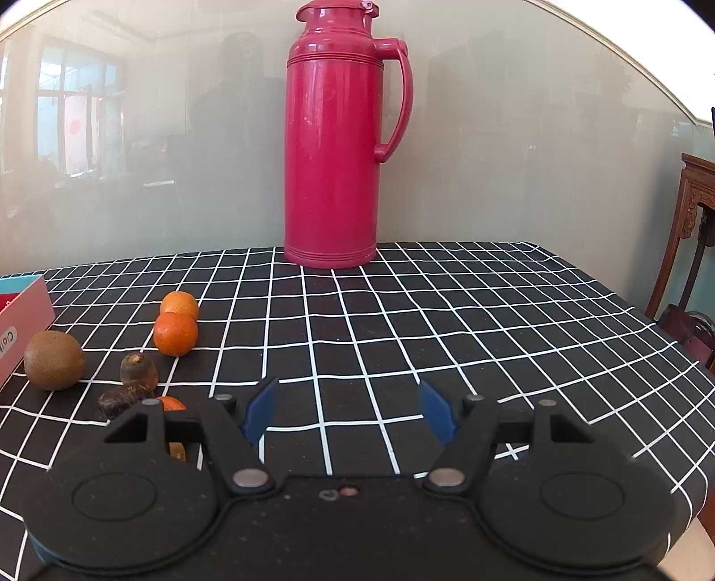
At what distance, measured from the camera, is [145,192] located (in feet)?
1.43

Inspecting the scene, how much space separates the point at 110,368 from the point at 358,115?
0.37 metres

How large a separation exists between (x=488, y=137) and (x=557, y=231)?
0.874ft

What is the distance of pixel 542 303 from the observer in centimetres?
36.0

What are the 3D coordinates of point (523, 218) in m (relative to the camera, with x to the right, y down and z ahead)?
(0.340, -0.167, 0.575)

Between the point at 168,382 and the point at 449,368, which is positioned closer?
the point at 168,382

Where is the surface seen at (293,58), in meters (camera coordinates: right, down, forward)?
(-0.070, -0.303, 0.326)

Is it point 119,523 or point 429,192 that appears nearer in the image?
point 119,523

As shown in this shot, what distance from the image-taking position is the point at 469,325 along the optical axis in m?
0.31

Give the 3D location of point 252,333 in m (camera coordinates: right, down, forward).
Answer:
(-0.087, 0.027, 0.287)

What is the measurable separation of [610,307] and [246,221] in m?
0.55

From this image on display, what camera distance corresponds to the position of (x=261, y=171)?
465 millimetres

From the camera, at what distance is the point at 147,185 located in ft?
1.42

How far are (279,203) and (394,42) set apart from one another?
0.29m

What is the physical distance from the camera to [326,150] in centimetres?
36.7

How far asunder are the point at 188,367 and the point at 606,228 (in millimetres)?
886

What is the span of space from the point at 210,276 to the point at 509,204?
1.729 feet

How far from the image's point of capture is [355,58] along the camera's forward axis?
1.024 feet

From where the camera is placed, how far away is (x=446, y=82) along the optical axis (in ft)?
1.45

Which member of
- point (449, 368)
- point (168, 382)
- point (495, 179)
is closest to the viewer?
point (168, 382)

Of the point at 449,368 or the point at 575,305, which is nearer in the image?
the point at 449,368

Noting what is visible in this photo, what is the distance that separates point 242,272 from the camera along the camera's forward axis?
1.320 ft

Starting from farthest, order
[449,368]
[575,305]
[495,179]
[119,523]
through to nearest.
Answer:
[495,179], [575,305], [449,368], [119,523]
